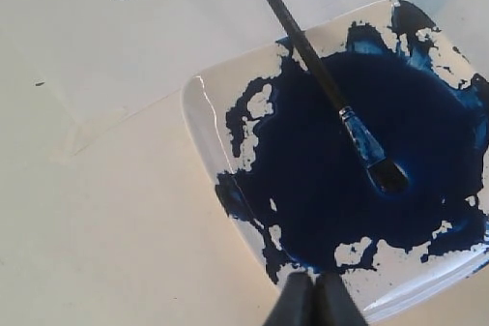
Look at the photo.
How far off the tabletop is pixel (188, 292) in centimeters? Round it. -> roughly 0 cm
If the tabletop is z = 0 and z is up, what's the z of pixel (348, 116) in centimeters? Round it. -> roughly 2 cm
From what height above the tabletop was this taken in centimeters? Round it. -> roughly 32 cm
